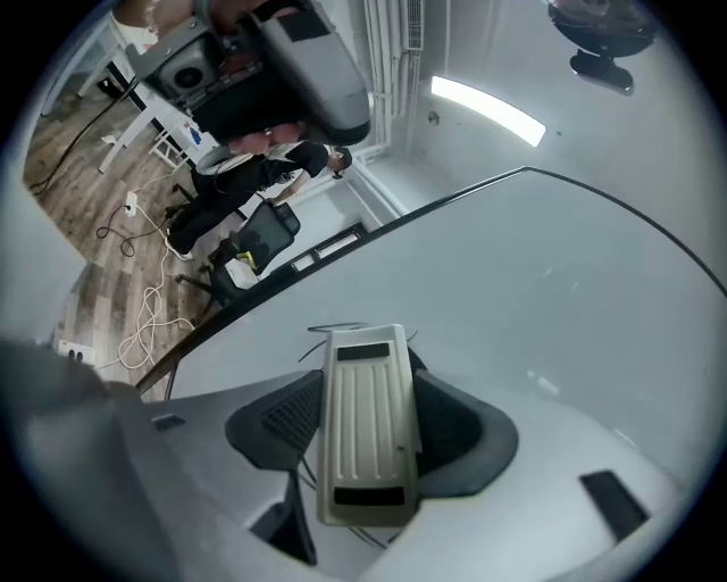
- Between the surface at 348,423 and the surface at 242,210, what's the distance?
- Close to 346.0 cm.
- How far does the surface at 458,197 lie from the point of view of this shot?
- That's 25.2 cm.
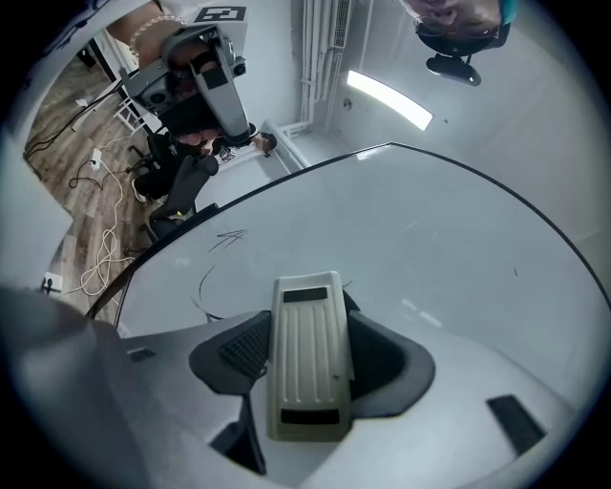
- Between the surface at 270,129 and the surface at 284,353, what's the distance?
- Close to 309.8 cm.
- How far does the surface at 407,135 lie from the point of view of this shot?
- That's 146.3 cm.
